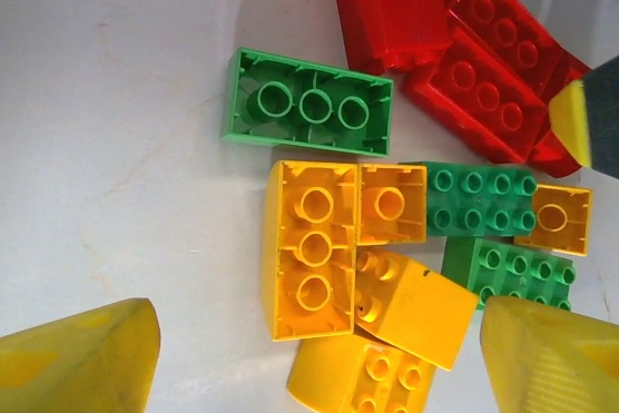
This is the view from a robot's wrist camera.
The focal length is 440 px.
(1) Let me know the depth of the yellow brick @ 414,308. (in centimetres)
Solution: about 16 centimetres
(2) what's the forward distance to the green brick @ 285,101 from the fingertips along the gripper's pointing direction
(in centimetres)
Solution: about 8 centimetres
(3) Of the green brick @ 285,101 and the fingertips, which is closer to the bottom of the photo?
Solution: the fingertips
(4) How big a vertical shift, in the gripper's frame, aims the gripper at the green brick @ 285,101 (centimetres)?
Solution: up by 2 centimetres
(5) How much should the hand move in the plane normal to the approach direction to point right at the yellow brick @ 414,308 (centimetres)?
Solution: right by 4 centimetres, then down by 5 centimetres
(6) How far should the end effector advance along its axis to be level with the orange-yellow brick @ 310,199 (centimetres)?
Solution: about 7 centimetres
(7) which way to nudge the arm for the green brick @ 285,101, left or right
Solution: left
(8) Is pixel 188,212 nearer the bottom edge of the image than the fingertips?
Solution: no
